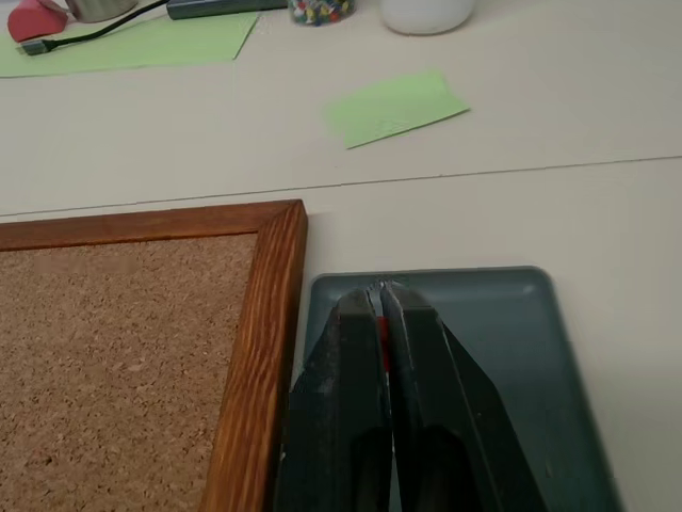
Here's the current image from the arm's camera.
**does the tray at (522,320) sit closer to the lens than pixel (438,367) does
A. Yes B. No**
B.

**Relative to pixel (277,355), how far back does pixel (292,37) sit?
A. 16.8 inches B. 4.1 inches C. 8.3 inches**
C.

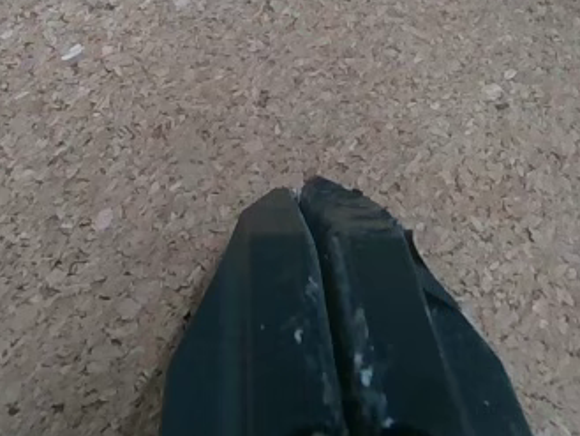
**Relative to pixel (455,329), how far back does pixel (154,106) sit?
A. 2.6 inches B. 1.7 inches**
B.

